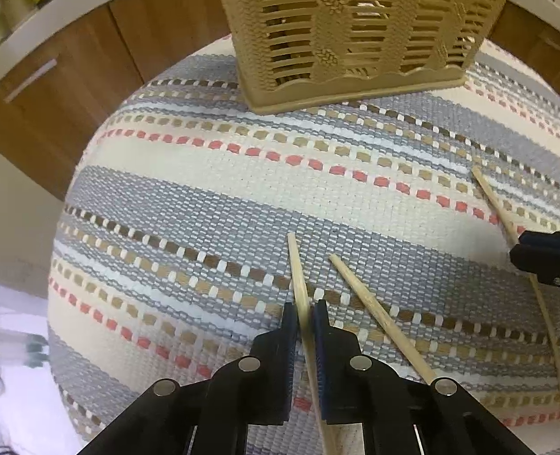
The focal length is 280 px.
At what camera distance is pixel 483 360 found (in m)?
0.107

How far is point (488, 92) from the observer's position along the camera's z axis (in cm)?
17.1

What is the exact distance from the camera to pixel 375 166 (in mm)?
153

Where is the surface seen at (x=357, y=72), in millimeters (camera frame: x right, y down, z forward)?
(47, -100, 151)

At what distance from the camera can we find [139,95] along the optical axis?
201mm

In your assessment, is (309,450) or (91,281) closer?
(309,450)

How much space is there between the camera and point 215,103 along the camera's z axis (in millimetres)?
182

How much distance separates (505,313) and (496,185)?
8.6 centimetres

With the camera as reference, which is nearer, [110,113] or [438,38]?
[438,38]

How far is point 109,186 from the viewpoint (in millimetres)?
168

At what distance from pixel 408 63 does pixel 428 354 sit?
18.0 centimetres

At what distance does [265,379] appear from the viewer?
7.1 centimetres

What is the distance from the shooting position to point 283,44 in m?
0.126

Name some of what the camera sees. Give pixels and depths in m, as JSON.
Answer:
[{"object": "mat", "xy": [218, 181], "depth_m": 0.159}, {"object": "chopstick", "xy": [303, 288], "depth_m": 0.130}]

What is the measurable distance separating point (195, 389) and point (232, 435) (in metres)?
0.022

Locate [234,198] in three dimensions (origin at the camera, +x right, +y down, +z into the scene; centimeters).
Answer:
(-2.6, -1.6, 15.4)

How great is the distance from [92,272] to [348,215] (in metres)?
0.165

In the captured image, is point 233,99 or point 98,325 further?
point 233,99
